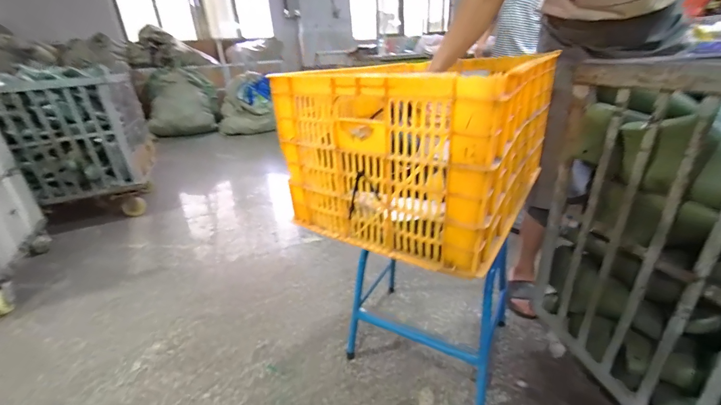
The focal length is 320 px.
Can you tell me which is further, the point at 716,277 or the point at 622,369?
the point at 622,369

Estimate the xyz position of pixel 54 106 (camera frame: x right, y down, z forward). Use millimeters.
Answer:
(-1568, -492, 1653)

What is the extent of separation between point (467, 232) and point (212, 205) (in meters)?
2.208

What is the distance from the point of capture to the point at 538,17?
92.1cm

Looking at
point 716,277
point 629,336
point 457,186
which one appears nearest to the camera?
point 457,186

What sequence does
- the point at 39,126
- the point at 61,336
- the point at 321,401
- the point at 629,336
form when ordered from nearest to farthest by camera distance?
the point at 629,336 < the point at 321,401 < the point at 61,336 < the point at 39,126

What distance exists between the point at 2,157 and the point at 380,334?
1.826 m

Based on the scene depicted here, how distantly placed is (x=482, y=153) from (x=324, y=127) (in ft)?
0.859

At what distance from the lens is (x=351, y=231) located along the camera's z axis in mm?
608

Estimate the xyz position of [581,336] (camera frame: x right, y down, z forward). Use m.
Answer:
(0.495, 0.300, 0.724)

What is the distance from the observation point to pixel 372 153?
510mm

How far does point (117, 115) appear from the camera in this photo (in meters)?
1.832

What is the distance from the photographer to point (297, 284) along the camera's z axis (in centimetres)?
133.9

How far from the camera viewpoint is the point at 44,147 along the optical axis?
67.20 inches

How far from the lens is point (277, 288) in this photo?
1324 millimetres

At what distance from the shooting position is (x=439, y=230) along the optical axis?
0.494 metres

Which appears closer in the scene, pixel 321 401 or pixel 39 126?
pixel 321 401

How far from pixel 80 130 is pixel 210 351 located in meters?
1.514

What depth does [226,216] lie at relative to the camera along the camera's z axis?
87.01 inches

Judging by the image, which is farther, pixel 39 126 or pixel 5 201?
pixel 39 126

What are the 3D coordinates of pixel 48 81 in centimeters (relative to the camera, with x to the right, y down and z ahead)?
(-160.1, -62.0, 165.7)

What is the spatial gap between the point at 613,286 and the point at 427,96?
21.45 inches

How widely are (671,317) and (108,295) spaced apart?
1796 millimetres
